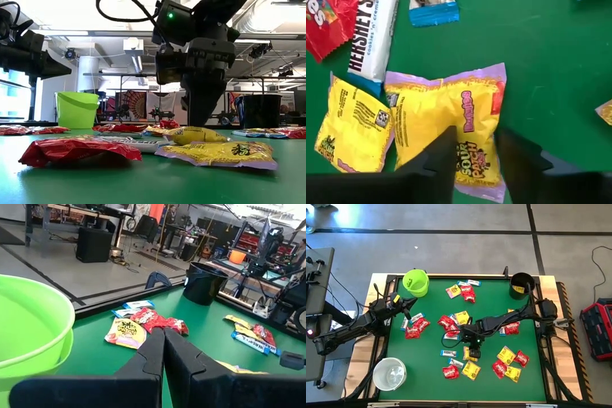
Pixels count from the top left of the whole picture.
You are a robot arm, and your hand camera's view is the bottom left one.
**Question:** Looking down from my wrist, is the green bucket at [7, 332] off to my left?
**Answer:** Yes.

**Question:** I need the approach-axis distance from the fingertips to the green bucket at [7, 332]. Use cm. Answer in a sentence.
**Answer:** Looking down the gripper's axis, the fingertips are behind the green bucket at [7, 332] by 11.3 cm.

